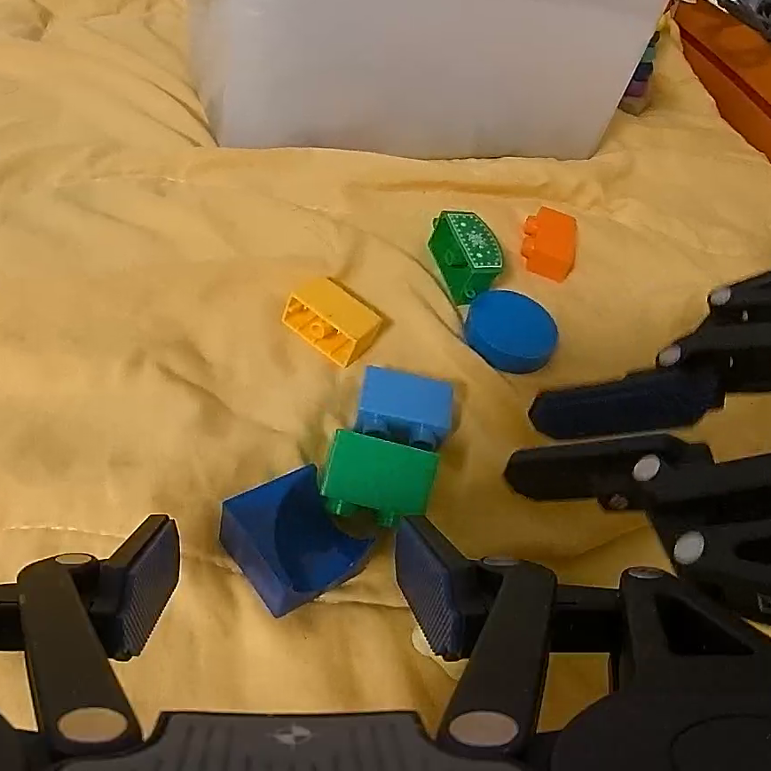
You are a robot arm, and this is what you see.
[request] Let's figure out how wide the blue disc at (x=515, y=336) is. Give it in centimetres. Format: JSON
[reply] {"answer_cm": 3.7}
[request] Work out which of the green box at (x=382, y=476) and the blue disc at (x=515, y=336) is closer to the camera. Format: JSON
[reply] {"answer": "green box"}
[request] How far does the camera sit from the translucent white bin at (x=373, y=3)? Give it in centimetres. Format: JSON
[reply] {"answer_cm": 24.4}
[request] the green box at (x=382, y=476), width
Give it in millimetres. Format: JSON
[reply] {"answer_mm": 19}
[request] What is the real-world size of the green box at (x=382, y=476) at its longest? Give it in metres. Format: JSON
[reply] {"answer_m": 0.030}
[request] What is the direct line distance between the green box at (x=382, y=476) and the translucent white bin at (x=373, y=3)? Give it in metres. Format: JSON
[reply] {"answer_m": 0.196}
